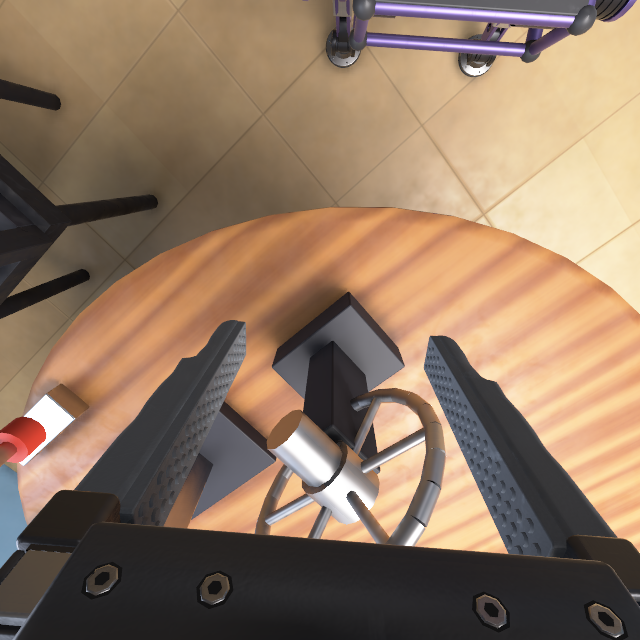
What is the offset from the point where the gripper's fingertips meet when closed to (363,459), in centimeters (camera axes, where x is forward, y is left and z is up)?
(12.1, -2.7, -9.7)

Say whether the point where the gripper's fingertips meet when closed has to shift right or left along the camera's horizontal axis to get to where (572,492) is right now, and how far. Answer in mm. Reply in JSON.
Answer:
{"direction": "right", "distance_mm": 49}

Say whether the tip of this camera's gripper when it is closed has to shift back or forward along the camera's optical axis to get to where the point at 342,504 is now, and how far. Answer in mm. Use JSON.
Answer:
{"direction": "forward", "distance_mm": 83}

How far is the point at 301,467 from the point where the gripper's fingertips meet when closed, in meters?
0.119

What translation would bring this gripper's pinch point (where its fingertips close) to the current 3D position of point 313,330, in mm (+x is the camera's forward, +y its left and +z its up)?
(255, 15, -1)

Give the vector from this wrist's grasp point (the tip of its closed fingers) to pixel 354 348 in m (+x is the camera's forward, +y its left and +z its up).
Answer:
(0.252, -0.032, -0.021)

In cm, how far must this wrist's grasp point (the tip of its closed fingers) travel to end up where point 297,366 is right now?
26.8

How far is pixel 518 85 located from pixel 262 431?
1116 millimetres

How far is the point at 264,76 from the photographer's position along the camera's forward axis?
3.344 ft

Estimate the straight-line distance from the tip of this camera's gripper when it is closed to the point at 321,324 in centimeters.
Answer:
25.1

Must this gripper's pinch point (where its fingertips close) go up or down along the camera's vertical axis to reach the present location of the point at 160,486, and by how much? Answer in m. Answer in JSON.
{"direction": "down", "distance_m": 0.027}

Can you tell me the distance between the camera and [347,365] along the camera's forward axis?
39.9 cm

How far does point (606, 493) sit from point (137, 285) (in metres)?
0.727

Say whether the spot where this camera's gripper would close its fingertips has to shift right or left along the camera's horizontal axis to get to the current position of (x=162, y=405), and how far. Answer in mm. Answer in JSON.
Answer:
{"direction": "left", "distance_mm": 51}

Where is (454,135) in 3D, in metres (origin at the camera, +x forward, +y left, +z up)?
(1.057, -0.383, 0.525)

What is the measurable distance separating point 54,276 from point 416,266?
1302mm

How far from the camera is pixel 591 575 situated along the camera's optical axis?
5.5 cm

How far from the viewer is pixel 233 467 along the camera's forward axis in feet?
1.712

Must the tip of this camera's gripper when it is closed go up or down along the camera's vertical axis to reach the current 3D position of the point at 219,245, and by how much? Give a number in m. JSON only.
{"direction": "up", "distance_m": 0.099}

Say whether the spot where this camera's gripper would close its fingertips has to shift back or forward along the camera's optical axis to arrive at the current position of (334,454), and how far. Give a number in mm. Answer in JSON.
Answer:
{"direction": "forward", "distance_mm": 88}
